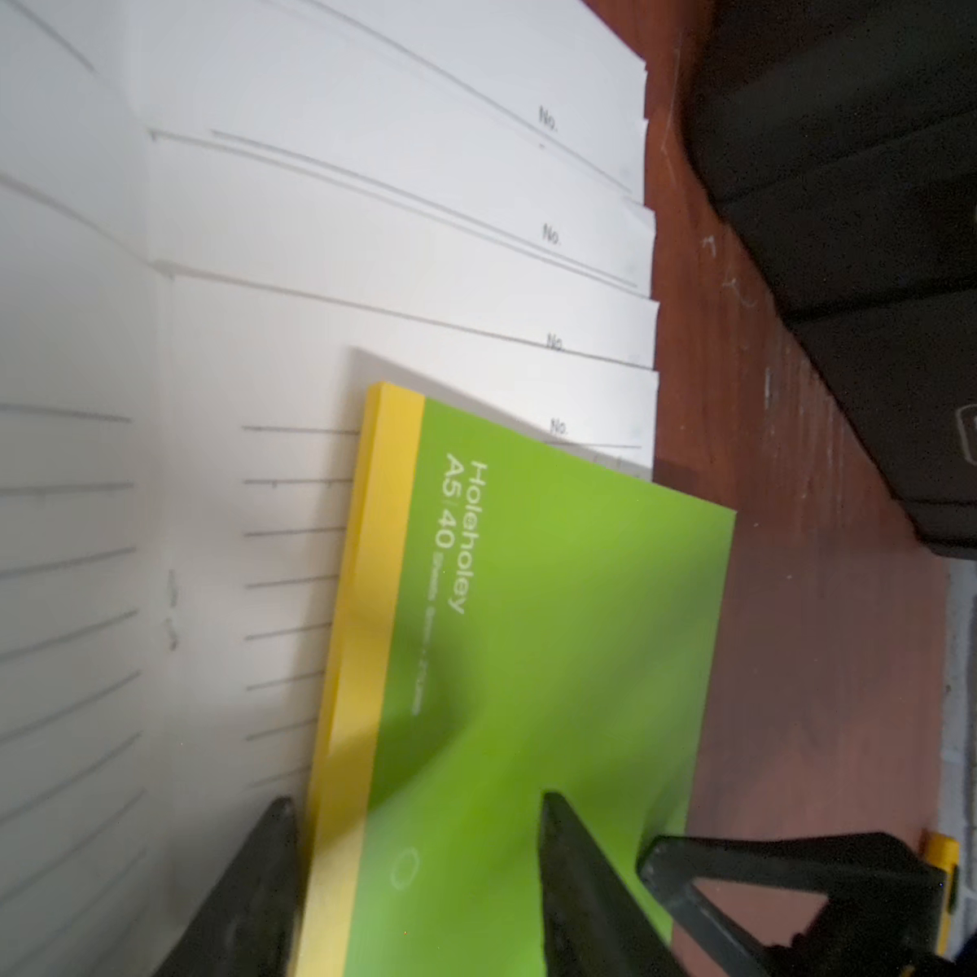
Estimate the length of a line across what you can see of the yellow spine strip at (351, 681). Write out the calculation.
Actual span: about 1.1 cm
Endpoints: (325, 678), (385, 686)
Span in the image = sqrt((385 - 325)^2 + (686 - 678)^2) = 61 px
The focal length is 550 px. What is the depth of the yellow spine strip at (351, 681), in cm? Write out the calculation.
Depth = focal length * actual span / span in the image = 550 * 1.1 / 61 = 9.9 cm
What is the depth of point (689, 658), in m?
0.172
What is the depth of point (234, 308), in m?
0.087
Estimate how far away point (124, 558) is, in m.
0.079
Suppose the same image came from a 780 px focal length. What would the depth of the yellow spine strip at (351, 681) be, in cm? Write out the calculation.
Depth = focal length * actual span / span in the image = 780 * 1.1 / 61 = 14.1 cm
